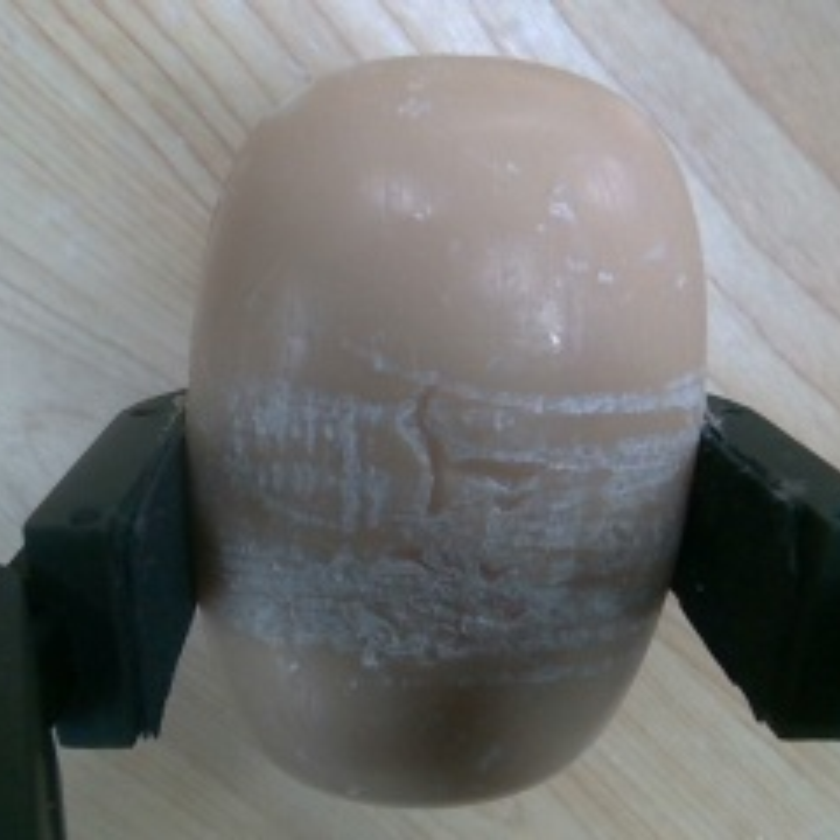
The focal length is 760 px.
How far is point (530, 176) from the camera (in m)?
0.065
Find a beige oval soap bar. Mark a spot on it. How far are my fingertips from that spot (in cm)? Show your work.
Where the fingertips would meet: pixel (447, 463), depth ≈ 11.2 cm
Beige oval soap bar: pixel (446, 386), depth ≈ 6.6 cm
Forward = object depth - fingertip depth = 6.6 - 11.2 = -4.6 cm
Right of the fingertips ≈ -0.4 cm
Down from the fingertips ≈ -0.9 cm
Total distance = sqrt(forward^2 + right^2 + down^2) = sqrt((-4.6)^2 + (-0.4)^2 + (-0.9)^2) = 4.7 cm
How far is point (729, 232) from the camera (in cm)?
12.0
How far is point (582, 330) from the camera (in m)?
0.067
